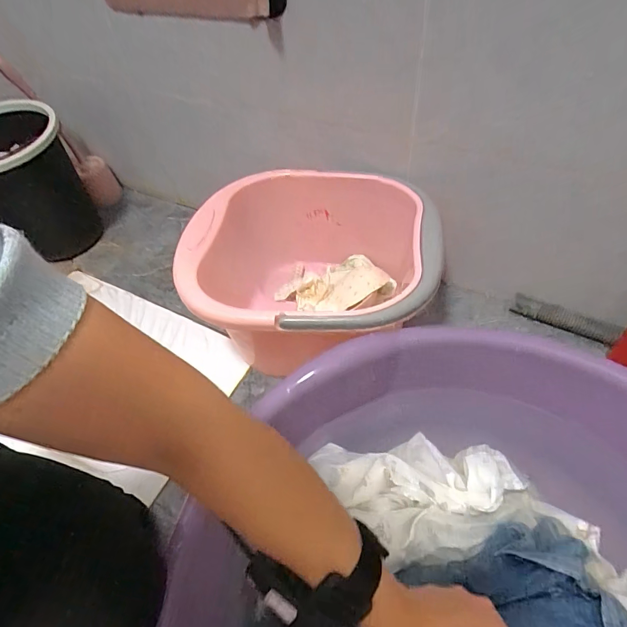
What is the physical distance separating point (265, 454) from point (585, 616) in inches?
13.12

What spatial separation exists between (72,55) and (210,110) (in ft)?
1.51

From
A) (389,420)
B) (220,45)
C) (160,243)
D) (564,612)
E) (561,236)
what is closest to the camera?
(564,612)

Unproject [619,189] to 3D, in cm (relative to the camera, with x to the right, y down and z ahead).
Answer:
(42.7, -17.3, 55.6)

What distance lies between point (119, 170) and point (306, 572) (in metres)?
1.18

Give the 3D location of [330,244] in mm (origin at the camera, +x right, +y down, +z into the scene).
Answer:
(34, -135, 782)

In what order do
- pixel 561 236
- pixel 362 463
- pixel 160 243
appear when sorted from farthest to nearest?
pixel 160 243
pixel 561 236
pixel 362 463

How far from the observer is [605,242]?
63.2 centimetres

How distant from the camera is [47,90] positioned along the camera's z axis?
42.34 inches

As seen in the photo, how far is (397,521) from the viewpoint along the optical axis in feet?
1.39

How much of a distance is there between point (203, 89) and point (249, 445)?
0.84 m

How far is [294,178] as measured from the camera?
2.293 ft

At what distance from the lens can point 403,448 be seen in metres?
0.51

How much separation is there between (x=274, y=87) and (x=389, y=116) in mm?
270

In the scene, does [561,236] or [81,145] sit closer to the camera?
[561,236]

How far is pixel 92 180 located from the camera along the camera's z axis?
116.1cm

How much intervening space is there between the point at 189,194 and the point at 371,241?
60.4 centimetres

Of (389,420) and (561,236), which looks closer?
(389,420)

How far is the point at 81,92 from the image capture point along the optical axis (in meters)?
1.03

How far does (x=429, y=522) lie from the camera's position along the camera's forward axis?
1.412 ft

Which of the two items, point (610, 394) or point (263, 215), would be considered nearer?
point (610, 394)

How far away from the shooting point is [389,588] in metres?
0.26

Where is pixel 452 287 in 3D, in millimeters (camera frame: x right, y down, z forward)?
(272, -51, 780)
